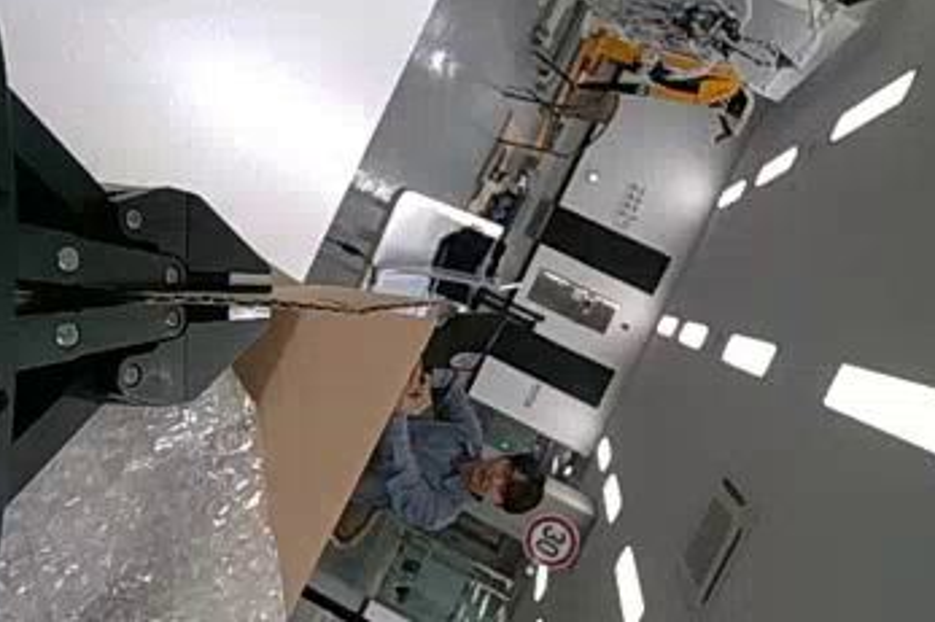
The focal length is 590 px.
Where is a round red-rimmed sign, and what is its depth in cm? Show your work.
Location: (553, 534)
Edge pixels: (552, 515), (552, 569)
Span in pixels = 569 − 515 = 54 px
True span ≈ 45.8 cm
Distance = focal length × true span ÷ span in pixels = 590 × 45.8 ÷ 54 = 500.4 cm
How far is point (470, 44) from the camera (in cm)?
307.6
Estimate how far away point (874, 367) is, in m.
3.200
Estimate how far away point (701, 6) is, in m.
3.600
